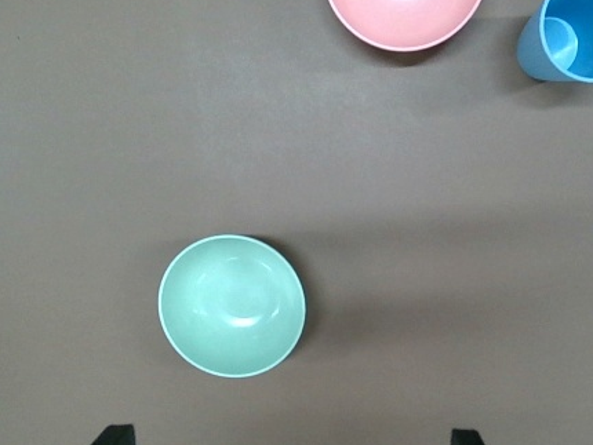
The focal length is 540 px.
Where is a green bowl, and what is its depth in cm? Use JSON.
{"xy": [229, 292], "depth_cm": 53.2}
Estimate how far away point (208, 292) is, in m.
0.530
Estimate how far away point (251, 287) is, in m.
0.530
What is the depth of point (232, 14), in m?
0.487
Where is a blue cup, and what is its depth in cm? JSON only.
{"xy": [592, 30], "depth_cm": 44.8}
